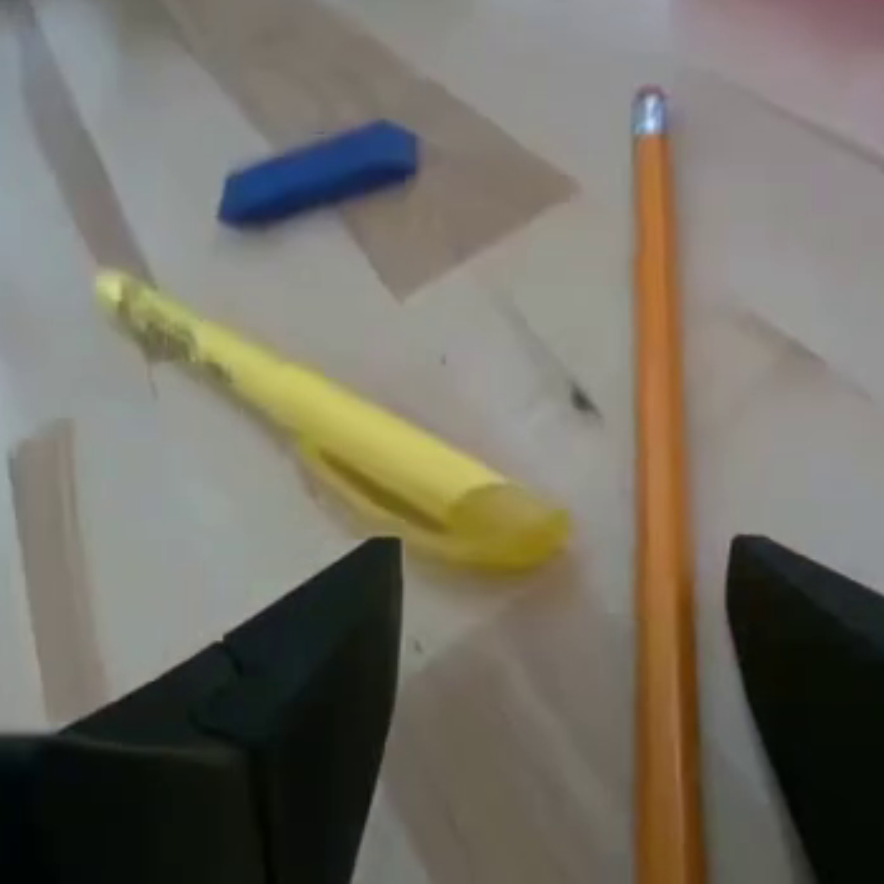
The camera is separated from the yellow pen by 13 centimetres.
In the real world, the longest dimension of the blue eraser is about 5 centimetres.
